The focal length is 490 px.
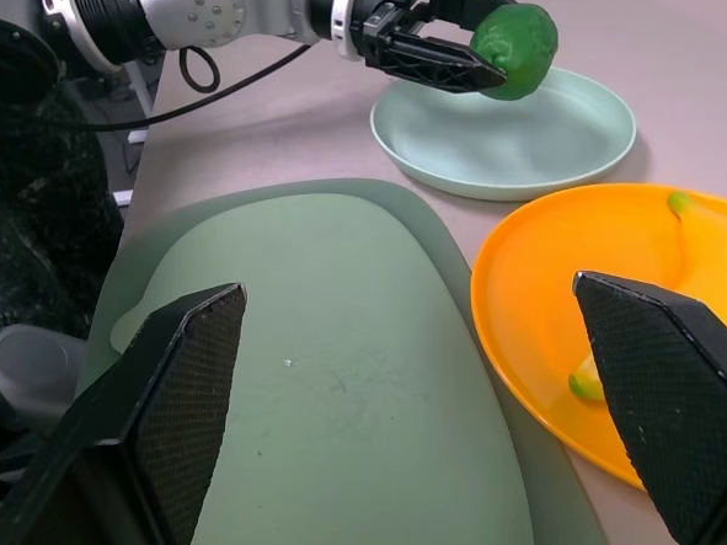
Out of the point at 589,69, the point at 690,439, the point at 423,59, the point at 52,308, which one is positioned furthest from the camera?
the point at 52,308

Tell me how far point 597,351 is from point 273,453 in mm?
156

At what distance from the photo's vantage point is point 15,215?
0.57m

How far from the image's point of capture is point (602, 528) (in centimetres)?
18.0

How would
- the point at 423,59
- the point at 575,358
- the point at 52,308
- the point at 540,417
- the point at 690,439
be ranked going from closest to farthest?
1. the point at 690,439
2. the point at 540,417
3. the point at 575,358
4. the point at 423,59
5. the point at 52,308

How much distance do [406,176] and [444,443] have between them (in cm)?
20.2

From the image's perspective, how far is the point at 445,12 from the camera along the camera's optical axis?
34.2cm

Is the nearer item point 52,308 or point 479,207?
point 479,207

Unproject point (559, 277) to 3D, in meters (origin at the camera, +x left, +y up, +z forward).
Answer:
(-0.107, -0.003, 0.265)

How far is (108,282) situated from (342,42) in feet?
0.69

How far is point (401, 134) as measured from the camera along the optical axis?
38.2 centimetres

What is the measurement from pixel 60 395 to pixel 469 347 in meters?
0.35

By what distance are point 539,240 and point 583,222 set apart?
0.03 m

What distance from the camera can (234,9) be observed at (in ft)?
1.02

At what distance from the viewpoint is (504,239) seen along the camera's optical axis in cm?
27.6

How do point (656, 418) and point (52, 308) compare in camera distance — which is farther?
point (52, 308)

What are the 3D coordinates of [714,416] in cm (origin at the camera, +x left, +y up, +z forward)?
(-4.6, -1.9, 6.3)

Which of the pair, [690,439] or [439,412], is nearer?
[690,439]

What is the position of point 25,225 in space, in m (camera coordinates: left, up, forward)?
(0.413, 0.057, 0.586)

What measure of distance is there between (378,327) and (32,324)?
1.586 ft

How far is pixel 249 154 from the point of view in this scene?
389 millimetres

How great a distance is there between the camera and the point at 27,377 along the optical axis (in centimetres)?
37.1

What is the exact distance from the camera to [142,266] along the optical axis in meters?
0.30
